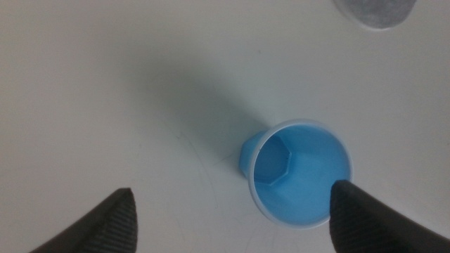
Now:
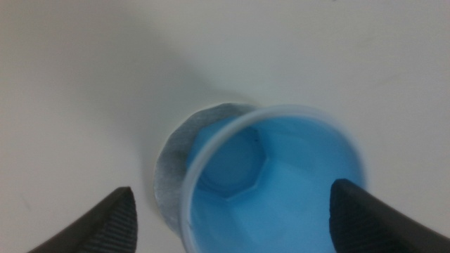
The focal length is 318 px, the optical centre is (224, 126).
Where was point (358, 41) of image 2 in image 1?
out of view
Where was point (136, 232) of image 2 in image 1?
on the gripper
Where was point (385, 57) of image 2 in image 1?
out of view
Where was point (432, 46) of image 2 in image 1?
out of view
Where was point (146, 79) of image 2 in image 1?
out of view
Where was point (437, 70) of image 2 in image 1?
out of view
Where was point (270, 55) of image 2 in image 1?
out of view
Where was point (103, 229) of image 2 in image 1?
on the gripper
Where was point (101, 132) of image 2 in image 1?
out of view
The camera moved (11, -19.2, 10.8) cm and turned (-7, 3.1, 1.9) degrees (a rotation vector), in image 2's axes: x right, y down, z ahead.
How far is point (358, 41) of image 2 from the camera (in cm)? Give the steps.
In image 1: out of view, so can't triangulate
Depth by eye ≈ 21.5 cm
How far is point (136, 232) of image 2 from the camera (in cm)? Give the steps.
In image 1: it moves with the camera, so can't triangulate
Depth by eye ≈ 11.9 cm
